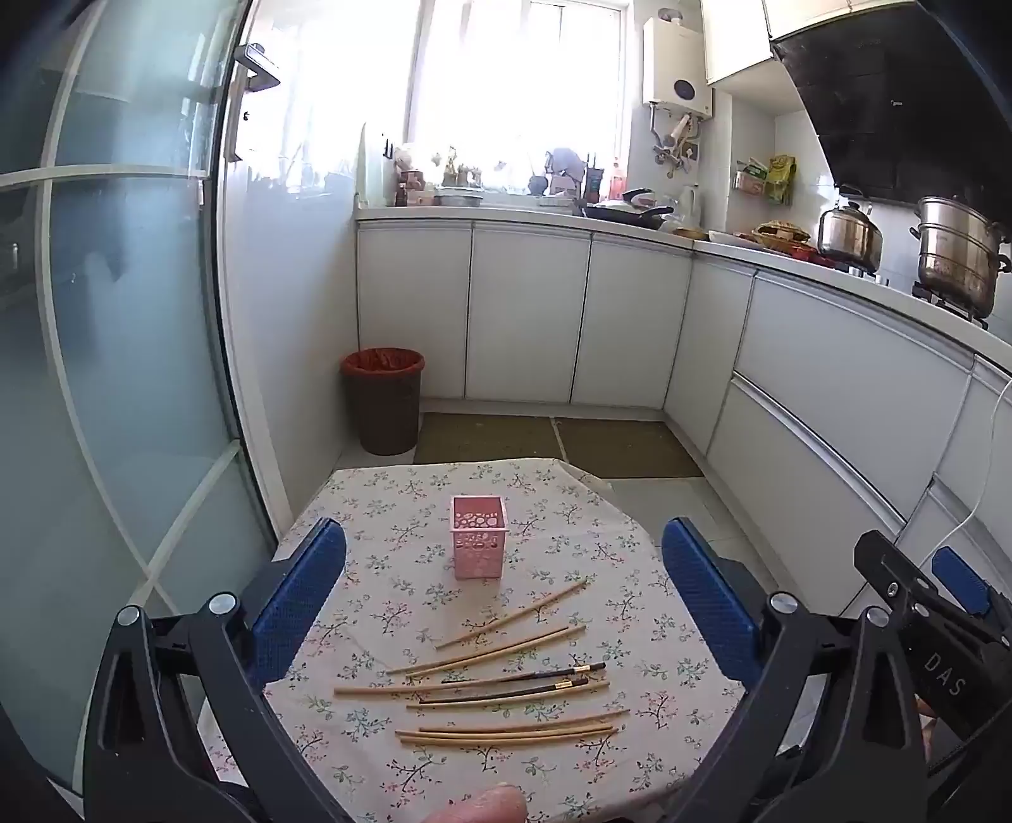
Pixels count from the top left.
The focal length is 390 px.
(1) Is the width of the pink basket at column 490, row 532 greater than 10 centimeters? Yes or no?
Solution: no
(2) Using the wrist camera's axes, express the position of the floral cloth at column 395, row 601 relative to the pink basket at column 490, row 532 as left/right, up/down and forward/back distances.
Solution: left: 13.1 centimeters / down: 10.3 centimeters / back: 1.6 centimeters
